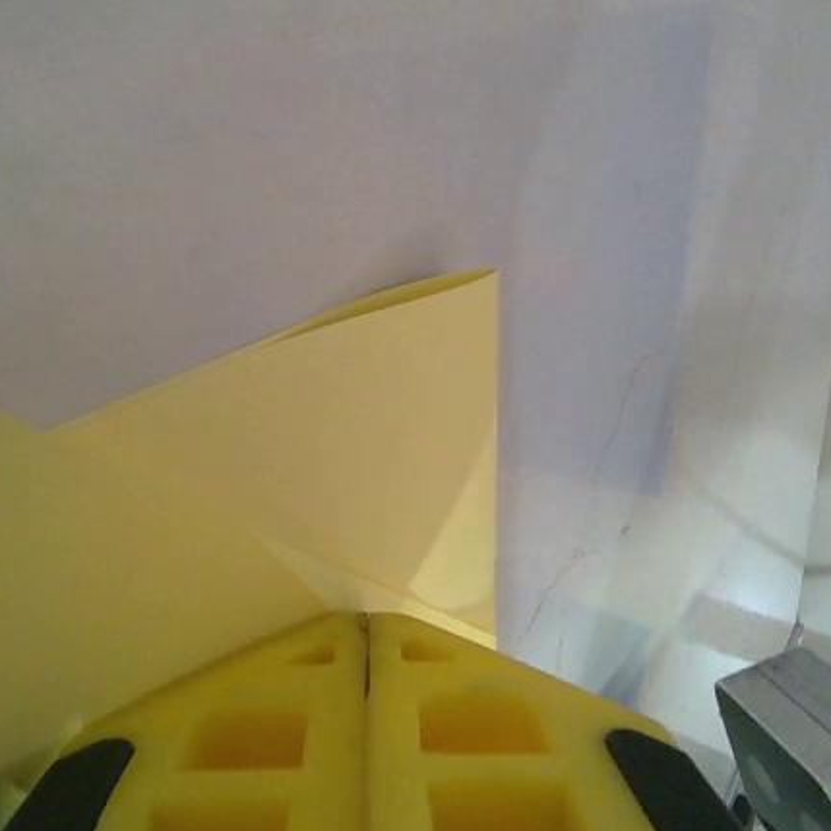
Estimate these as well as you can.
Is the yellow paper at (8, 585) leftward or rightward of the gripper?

left

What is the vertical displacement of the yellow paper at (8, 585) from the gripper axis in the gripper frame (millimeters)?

30 up

